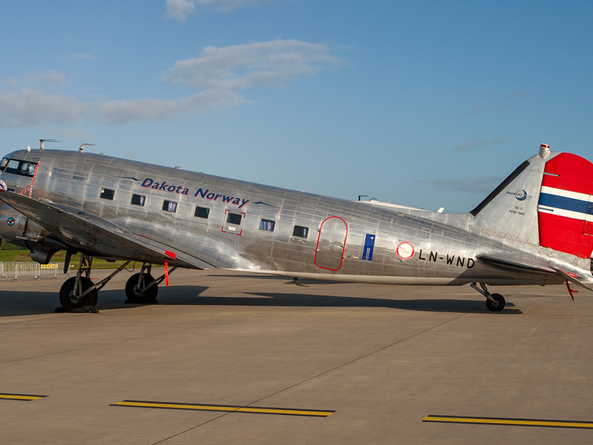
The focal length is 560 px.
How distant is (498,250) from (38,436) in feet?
49.6

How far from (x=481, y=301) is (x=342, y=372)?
16036 mm

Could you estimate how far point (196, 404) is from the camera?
294 inches

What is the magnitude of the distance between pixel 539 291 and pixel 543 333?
62.1 feet

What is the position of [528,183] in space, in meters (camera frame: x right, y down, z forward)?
(7.61, -1.28, 18.40)

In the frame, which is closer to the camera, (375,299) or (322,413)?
(322,413)

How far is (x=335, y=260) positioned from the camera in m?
18.5

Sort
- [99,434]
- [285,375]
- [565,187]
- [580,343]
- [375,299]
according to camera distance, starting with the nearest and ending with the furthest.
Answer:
[99,434] < [285,375] < [580,343] < [565,187] < [375,299]

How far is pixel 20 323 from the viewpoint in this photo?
16.5 m

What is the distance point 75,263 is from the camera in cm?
6866

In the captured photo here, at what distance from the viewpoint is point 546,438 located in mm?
5957

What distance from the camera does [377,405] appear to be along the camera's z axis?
744cm

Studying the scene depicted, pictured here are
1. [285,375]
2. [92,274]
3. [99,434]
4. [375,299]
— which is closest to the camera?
[99,434]

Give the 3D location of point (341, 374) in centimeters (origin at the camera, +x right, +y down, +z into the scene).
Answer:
(75, 254, 939)

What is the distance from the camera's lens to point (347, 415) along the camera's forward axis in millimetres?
6943

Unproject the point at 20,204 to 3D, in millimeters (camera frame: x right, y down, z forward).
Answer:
(-7937, -528, 16322)

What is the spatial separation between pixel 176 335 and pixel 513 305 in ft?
46.1

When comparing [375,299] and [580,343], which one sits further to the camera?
[375,299]

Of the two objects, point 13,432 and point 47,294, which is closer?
point 13,432

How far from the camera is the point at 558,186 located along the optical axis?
1802 centimetres

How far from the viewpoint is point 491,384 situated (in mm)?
8592

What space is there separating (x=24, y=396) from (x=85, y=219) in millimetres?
9387

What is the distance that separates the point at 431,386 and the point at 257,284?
99.0 feet
